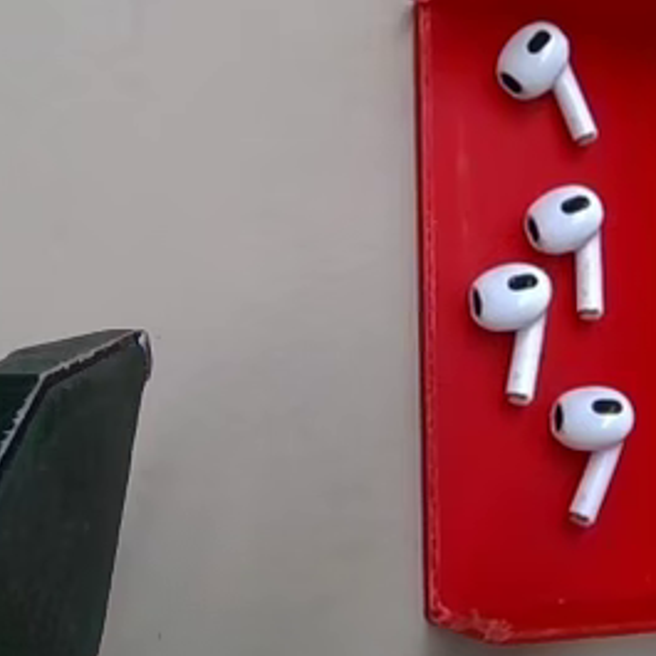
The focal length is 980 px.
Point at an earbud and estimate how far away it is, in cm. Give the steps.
Location: (533, 63)
Edge pixels: (515, 98), (576, 78)
Span in the image = sqrt((576 - 515)^2 + (98 - 78)^2) = 64 px
Physical span ≈ 1.6 cm
Depth = focal length * physical span / span in the image = 980 * 1.6 / 64 = 24.5 cm
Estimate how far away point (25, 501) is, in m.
0.069
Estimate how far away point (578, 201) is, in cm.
22.5
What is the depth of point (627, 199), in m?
0.241
